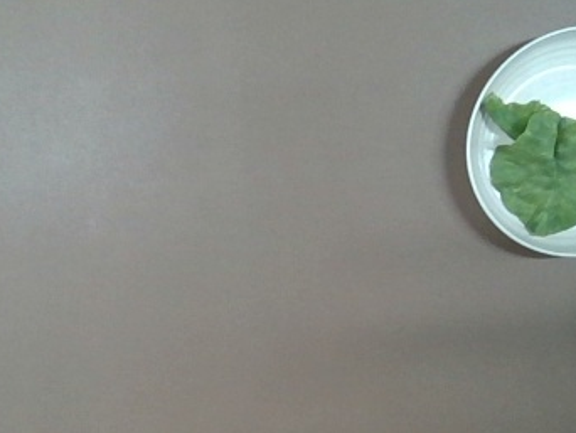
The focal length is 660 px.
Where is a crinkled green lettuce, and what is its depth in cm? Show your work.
Pixel: (551, 176)
Edges: (542, 105), (557, 231)
Size in the image = √((557 - 542)² + (231 - 105)²) = 127 px
Physical size ≈ 11.2 cm
Depth = focal length · physical size / size in the image = 660 · 11.2 / 127 = 58.2 cm
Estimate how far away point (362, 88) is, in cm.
58.9
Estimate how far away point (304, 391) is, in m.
0.637
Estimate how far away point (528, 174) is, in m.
0.581
